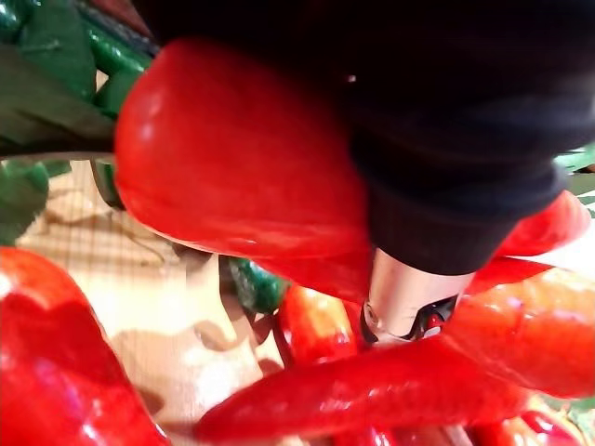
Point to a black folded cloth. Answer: not found
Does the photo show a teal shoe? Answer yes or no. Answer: no
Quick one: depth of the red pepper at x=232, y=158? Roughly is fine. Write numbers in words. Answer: seven centimetres
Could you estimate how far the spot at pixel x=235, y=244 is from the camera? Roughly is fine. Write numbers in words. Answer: eight centimetres
